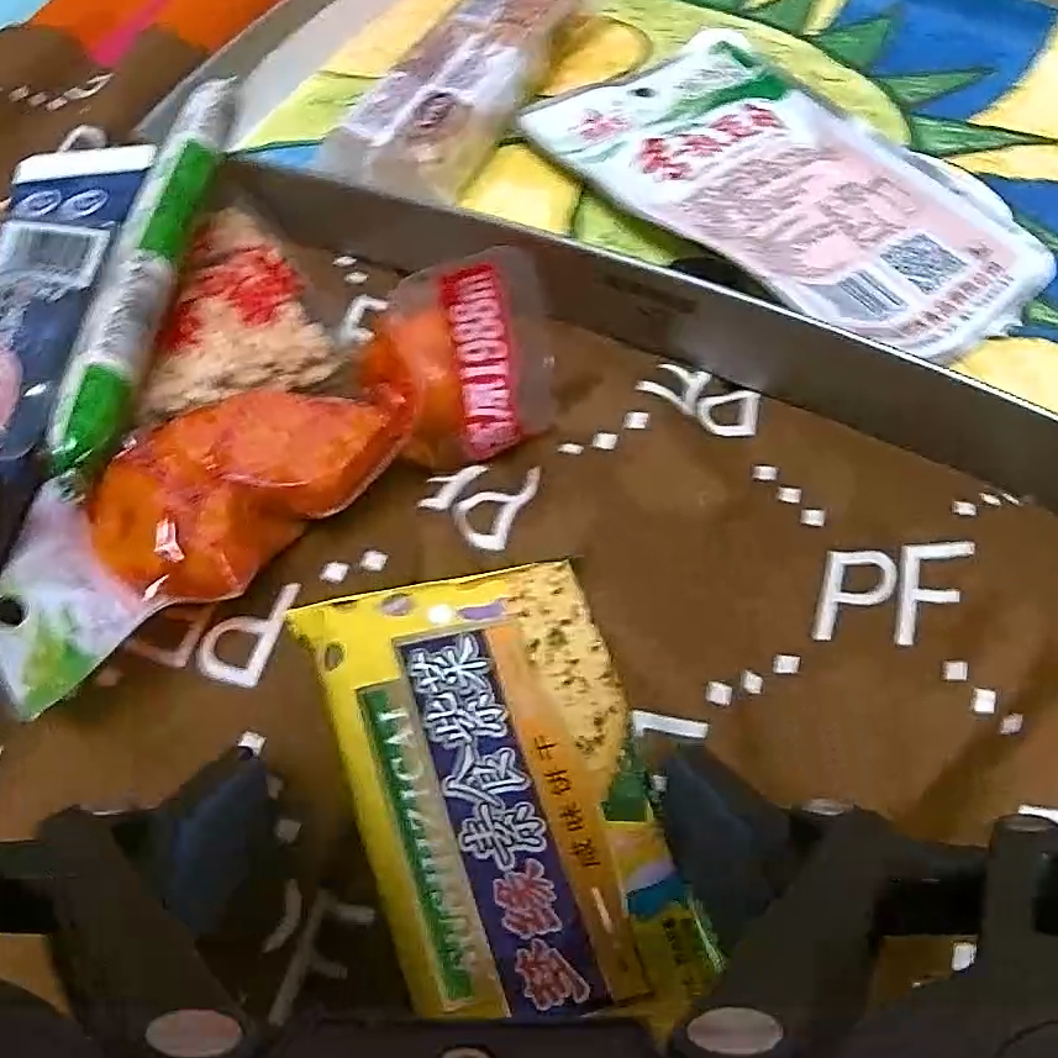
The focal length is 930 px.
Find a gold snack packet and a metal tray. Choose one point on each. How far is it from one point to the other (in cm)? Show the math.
Gold snack packet: at (533, 894), depth ≈ 14.2 cm
Metal tray: at (1035, 454), depth ≈ 17.9 cm
Offset across the image ≈ 14.0 cm
Depth offset = 17.9 − 14.2 = 3.7 cm
Distance = √(offset across the image² + depth offset²) = √(14.0² + 3.7²) = 14.5 cm
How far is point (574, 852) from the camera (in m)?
0.145
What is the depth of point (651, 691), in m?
0.170
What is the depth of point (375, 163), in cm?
24.8
